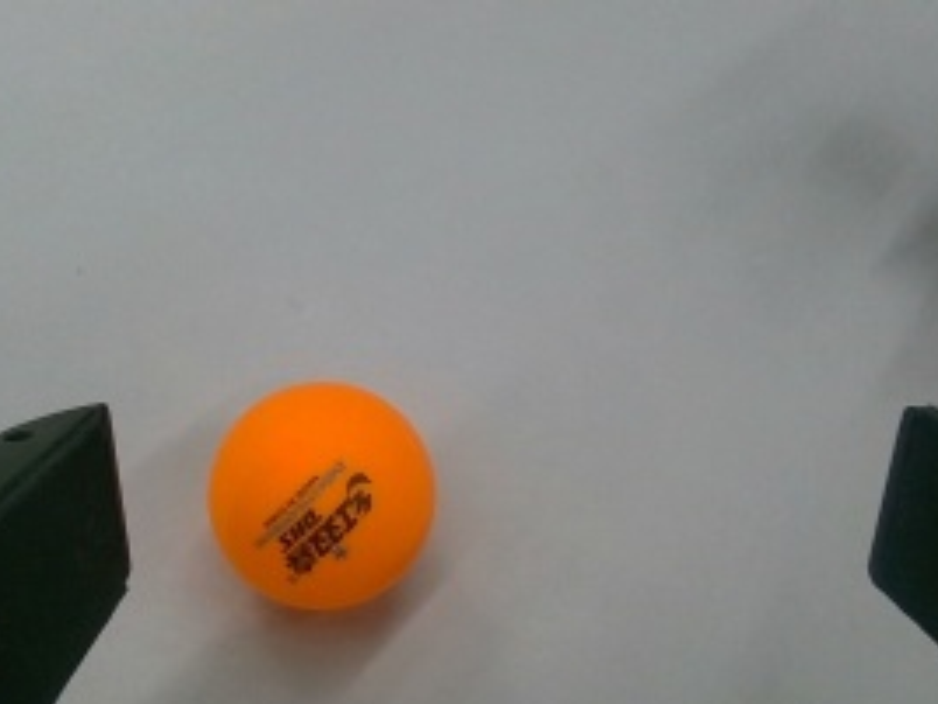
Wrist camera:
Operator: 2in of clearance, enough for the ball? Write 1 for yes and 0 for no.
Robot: 1
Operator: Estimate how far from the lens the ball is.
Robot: 5in
